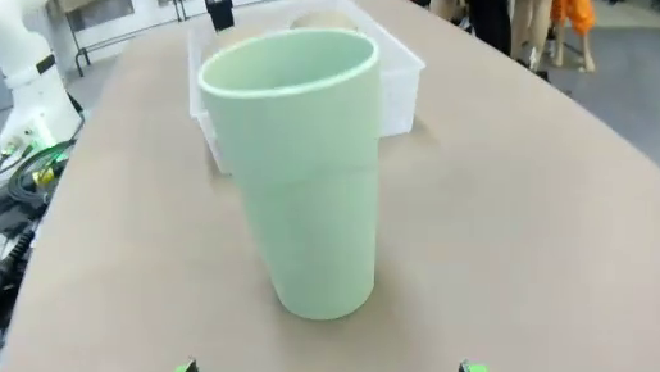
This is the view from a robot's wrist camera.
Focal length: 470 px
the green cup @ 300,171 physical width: 7.1 centimeters
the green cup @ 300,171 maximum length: 16.9 centimeters
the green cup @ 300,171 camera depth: 20.5 centimeters
